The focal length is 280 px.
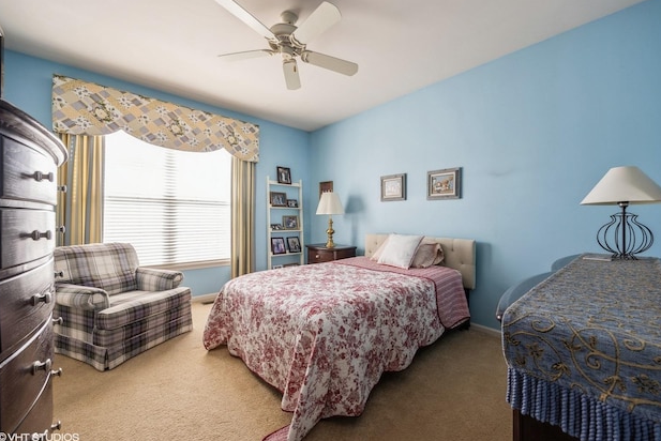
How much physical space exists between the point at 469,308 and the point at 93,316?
3411 millimetres

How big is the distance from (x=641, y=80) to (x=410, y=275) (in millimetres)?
2233

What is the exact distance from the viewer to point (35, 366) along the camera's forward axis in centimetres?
91

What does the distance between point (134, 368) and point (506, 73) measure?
4118 millimetres

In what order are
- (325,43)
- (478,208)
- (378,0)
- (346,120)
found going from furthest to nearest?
(346,120), (478,208), (325,43), (378,0)

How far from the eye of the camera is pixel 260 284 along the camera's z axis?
2186 mm

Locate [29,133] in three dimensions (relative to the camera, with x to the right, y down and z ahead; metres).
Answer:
(-0.90, -0.26, 0.85)

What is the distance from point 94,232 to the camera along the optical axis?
3002mm

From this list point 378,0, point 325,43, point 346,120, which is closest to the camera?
point 378,0

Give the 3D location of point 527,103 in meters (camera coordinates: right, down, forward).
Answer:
(1.83, -1.09, 2.57)

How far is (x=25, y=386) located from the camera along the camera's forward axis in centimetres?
86

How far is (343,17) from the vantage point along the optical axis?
2.17 meters

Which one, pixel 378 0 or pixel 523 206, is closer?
pixel 378 0

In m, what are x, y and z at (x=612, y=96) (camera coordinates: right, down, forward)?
(2.19, -0.96, 2.14)

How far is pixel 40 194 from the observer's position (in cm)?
94

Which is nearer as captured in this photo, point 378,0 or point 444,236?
point 378,0

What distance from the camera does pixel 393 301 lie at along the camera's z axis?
198cm

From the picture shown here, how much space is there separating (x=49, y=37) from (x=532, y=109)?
14.1ft

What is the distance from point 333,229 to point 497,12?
3.22 meters

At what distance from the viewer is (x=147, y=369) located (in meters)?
2.13

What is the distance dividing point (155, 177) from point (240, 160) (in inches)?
43.1

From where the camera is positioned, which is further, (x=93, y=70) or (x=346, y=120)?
(x=346, y=120)

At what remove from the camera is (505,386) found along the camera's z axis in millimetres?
1919
